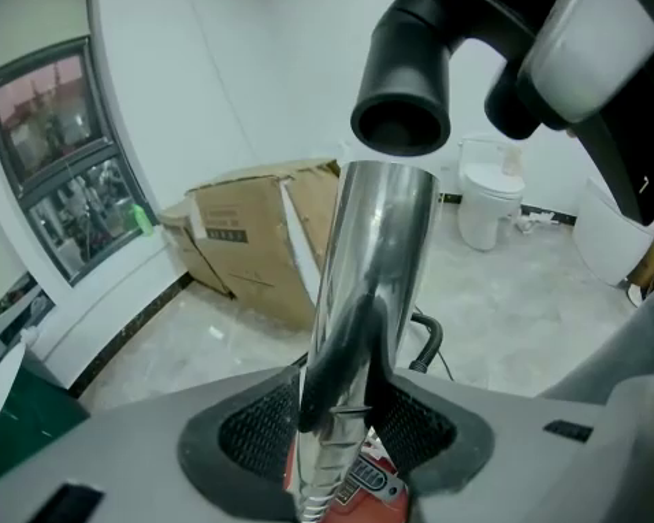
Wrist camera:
<question>For this image, is the camera closer to the cardboard box at pixel (256,241) or not, when compared with the chrome vacuum wand at pixel (365,274)?
(a) Yes
(b) No</question>
<answer>b</answer>
<question>Tell me the distance from the camera to the spot at pixel (502,252).
(a) 1068mm
(b) 1826mm
(c) 624mm
(d) 3122mm</question>
<answer>a</answer>
<question>Is the spot at pixel (205,149) nearer to the camera than the spot at pixel (320,218), or the other way round?
(a) the spot at pixel (205,149)
(b) the spot at pixel (320,218)</question>
<answer>b</answer>
<question>what depth is the spot at pixel (449,352) at
(a) 401mm
(b) 704mm
(c) 1234mm
(d) 2164mm</question>
<answer>b</answer>
<question>Would you say the spot at pixel (304,243) is behind the spot at pixel (240,270), depth-wise, from the camera's view?
(a) Yes
(b) No</question>
<answer>b</answer>
<question>Could you tell me how far apart the chrome vacuum wand at pixel (365,274) and the cardboard box at pixel (256,241) really are?
(a) 580mm
(b) 1182mm
(c) 140mm
(d) 285mm</question>
<answer>a</answer>
<question>Judge whether the spot at pixel (222,253) lies more than 500mm away from the camera.
(a) No
(b) Yes</question>
<answer>b</answer>
